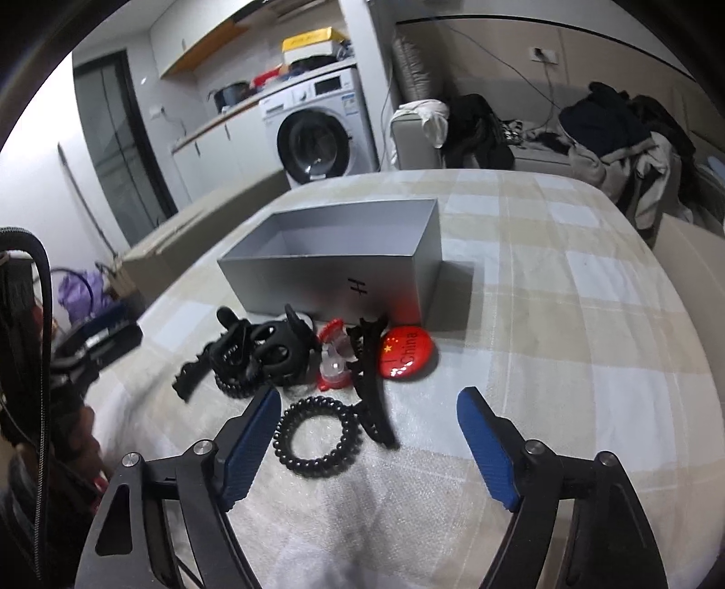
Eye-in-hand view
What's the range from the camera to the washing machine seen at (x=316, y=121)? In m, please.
Approx. 1.14 meters
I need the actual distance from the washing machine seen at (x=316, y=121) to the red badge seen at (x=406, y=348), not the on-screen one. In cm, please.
Approx. 141 centimeters
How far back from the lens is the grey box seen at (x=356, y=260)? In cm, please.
Approx. 18 centimeters
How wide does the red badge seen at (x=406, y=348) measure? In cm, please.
Approx. 3 centimeters
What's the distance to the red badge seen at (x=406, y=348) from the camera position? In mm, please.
Approx. 183 millimeters
